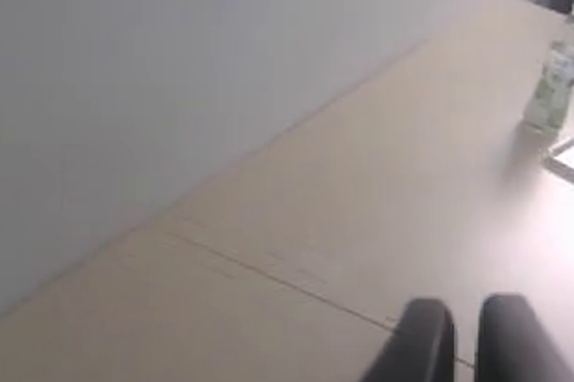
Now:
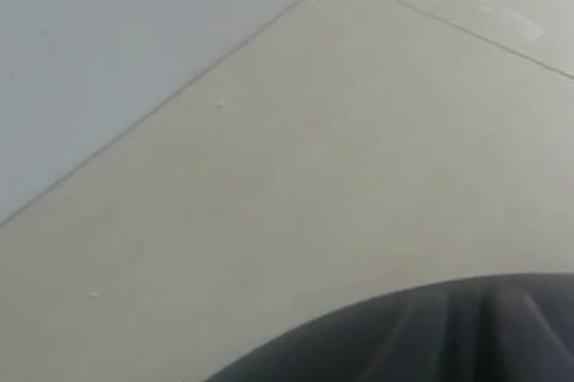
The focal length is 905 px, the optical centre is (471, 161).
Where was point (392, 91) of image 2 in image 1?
[191, 337]
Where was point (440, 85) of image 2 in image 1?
[241, 330]
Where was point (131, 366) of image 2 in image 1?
out of view
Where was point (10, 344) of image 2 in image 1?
out of view
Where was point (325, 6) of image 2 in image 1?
[132, 252]
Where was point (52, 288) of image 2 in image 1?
out of view
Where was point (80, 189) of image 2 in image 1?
out of view
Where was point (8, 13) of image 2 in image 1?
out of view
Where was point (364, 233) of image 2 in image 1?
out of view
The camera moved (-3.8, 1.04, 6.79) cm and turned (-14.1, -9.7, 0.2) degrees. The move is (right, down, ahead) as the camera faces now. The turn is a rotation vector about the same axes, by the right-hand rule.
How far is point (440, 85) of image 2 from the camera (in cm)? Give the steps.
Match in image 1: (241, 330)
Lens distortion: small
Corrected for the turn = (241, 330) rotated by (14.1, 9.7, -0.2) degrees = (402, 104)
Parallax in x = 402 − 440 = -38 px
Pixels from centre = 402 − 471 = -69 px
Depth = (focal length × move right − pixels from centre × move ahead) / parallax = (905 × (-3.8) − (-69) × 6.79) / (-38) = (-3439 − (-468.51)) / (-38) = -2970.49 / (-38) = 78.2 cm
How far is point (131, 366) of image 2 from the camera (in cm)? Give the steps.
Match in image 1: out of view, so can't triangulate
Depth ≈ 55.1 cm
